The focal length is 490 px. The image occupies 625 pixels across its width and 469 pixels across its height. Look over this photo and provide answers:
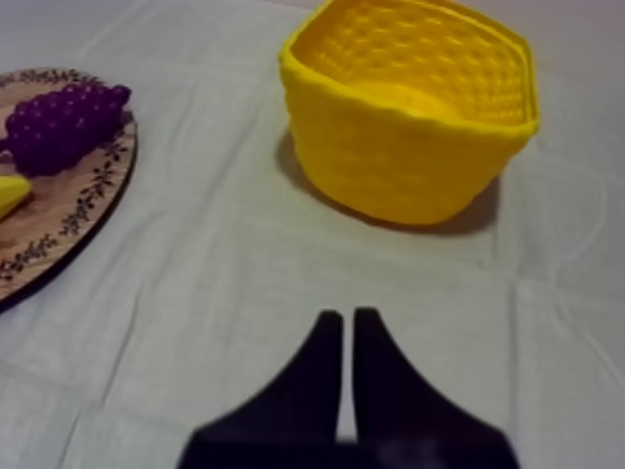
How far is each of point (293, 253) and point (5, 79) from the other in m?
0.37

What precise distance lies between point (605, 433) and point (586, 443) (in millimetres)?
18

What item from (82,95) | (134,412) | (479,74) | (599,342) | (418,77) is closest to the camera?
(134,412)

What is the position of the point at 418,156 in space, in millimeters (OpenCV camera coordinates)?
(64, -48, 289)

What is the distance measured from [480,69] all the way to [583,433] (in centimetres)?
33.5

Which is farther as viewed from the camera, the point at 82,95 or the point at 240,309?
the point at 82,95

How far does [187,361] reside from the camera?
270 mm

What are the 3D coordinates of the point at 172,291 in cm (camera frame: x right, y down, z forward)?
(-9.0, 3.6, 30.0)

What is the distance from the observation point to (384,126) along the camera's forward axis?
278 millimetres

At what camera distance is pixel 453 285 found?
1.071ft

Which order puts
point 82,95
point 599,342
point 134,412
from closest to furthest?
1. point 134,412
2. point 599,342
3. point 82,95

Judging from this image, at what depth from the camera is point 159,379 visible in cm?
26.0

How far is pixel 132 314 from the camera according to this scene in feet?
0.94

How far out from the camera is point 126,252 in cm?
31.5

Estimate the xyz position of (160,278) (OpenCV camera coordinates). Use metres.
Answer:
(-0.099, 0.028, 0.305)

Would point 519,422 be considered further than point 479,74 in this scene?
No

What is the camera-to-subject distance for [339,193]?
13.65 inches

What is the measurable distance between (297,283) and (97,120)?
205 millimetres

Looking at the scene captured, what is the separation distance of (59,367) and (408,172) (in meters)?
0.25

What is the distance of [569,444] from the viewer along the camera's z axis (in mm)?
252

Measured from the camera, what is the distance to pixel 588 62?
555 mm

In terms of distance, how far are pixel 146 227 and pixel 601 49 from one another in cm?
60.2

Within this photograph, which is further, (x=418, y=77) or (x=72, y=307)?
(x=418, y=77)
